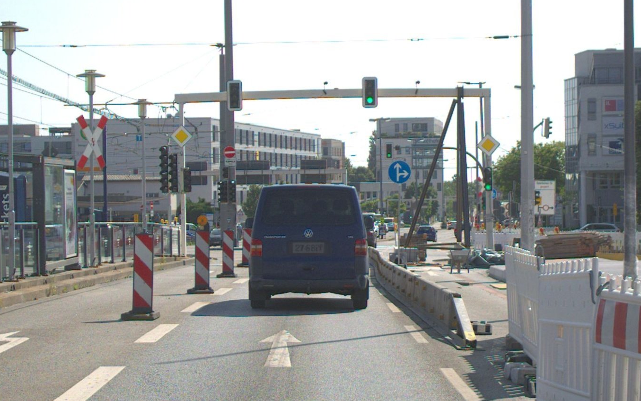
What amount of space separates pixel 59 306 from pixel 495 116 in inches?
1266

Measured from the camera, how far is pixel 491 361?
16.4 meters

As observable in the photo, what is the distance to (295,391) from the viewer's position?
13.5 meters

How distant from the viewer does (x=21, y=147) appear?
93.0 feet

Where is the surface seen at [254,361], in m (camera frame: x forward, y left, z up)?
(16.06, 0.65, -1.59)

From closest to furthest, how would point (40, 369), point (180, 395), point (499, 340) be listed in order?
1. point (180, 395)
2. point (40, 369)
3. point (499, 340)

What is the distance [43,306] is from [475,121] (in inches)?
1260

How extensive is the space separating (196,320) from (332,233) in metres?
3.00

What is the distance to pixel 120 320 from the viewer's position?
2219 cm

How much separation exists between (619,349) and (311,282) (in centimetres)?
1524

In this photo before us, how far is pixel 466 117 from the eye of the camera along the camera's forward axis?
56.4m

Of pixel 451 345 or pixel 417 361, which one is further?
pixel 451 345

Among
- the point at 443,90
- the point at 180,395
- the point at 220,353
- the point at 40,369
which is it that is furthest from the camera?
the point at 443,90

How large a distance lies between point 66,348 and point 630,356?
998 centimetres

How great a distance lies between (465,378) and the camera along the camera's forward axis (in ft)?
48.1

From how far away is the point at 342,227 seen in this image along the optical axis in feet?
79.8

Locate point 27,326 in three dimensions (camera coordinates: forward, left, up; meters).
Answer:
(20.86, 3.78, -1.62)

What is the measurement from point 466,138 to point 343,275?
32.5 metres

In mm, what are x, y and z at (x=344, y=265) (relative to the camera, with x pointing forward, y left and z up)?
(24230, -355, -965)

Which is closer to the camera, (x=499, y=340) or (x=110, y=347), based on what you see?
(x=110, y=347)

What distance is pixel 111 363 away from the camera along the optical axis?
52.2ft

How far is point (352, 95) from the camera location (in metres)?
56.4

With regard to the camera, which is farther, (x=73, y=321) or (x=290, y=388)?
(x=73, y=321)
